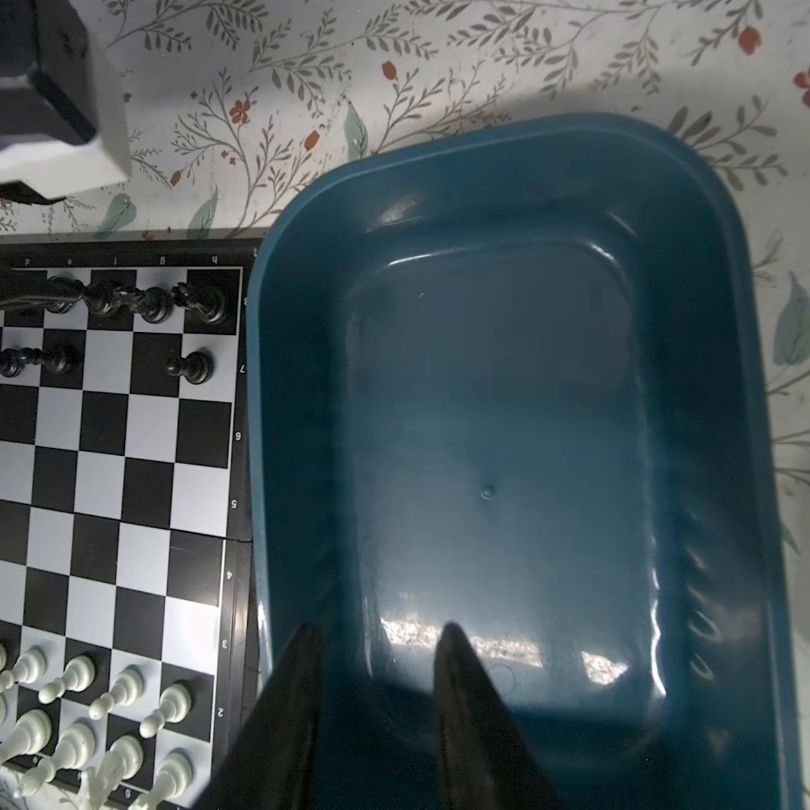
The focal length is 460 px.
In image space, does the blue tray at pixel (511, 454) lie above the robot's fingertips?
Yes.

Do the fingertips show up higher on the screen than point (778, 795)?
Yes.

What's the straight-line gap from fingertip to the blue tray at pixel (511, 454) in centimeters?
13 cm.

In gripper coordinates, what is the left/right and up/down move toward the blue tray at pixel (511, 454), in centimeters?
6 cm to the right; 3 cm down.

